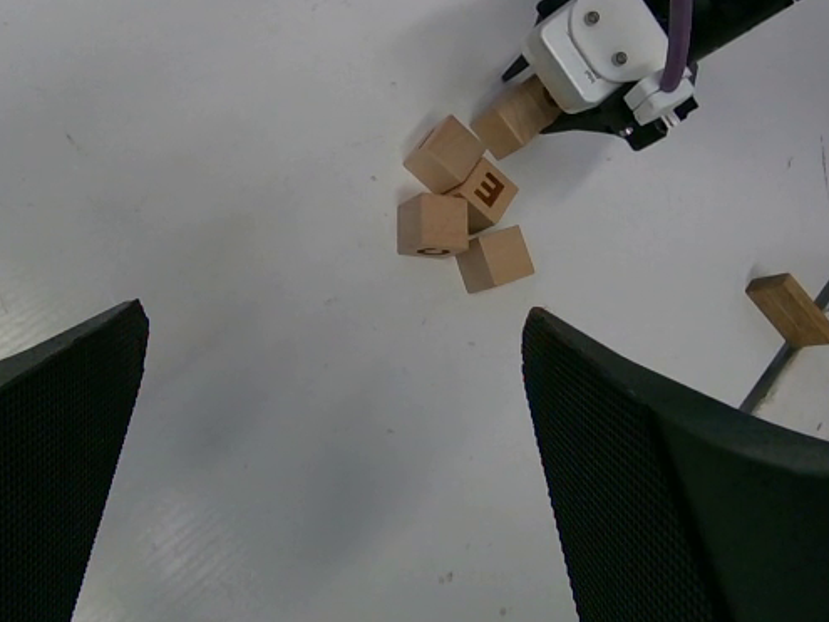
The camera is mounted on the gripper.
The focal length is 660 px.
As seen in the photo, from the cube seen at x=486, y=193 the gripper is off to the left.
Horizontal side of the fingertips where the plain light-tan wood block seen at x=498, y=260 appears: right
